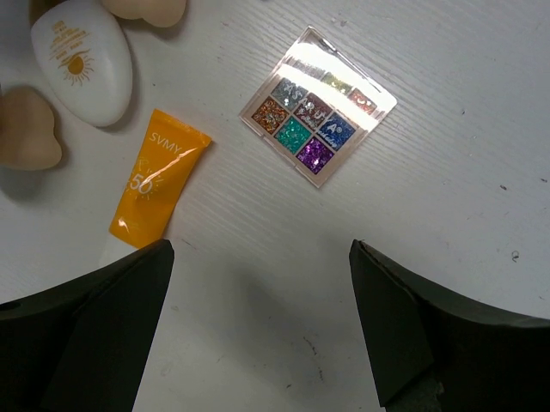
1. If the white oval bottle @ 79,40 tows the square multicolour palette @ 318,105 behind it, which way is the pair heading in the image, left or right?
Left.
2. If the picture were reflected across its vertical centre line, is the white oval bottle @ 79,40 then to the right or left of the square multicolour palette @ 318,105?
Right.
